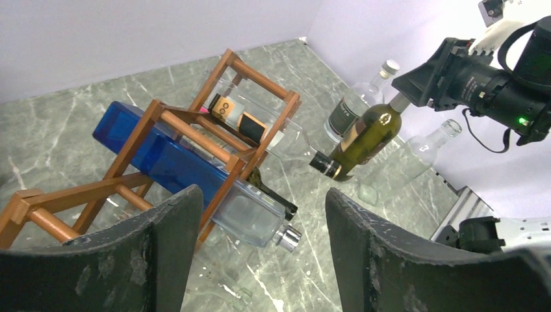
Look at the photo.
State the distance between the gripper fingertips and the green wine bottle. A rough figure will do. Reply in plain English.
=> From the fingertips, the distance to the green wine bottle comes to 43 cm.
